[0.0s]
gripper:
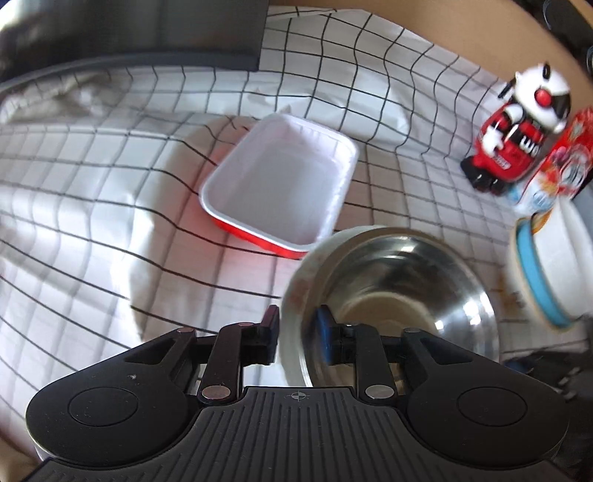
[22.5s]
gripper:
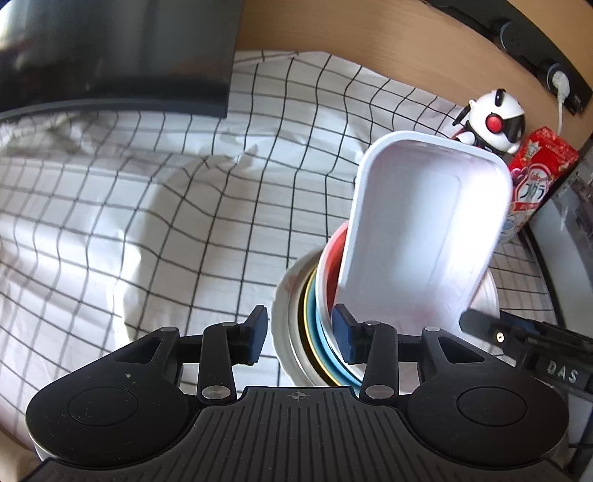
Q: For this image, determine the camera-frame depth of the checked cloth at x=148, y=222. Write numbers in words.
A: twenty-six centimetres
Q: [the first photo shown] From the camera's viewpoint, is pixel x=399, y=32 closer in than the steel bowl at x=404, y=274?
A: no
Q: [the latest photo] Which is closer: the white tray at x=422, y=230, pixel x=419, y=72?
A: the white tray at x=422, y=230
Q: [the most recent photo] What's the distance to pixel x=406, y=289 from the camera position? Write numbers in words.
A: nineteen centimetres
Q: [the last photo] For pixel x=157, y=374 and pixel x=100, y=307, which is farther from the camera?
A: pixel x=100, y=307
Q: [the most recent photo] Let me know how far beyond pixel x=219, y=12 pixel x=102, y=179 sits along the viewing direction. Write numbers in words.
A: seven centimetres
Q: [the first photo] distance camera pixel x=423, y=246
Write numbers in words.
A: nineteen centimetres
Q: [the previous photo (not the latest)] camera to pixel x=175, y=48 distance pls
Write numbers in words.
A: twenty-three centimetres
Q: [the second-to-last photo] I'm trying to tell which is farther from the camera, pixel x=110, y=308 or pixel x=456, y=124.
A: pixel x=456, y=124
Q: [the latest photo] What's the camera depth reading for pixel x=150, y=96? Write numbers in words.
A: twenty-six centimetres
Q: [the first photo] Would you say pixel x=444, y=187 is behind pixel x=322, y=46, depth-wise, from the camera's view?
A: yes
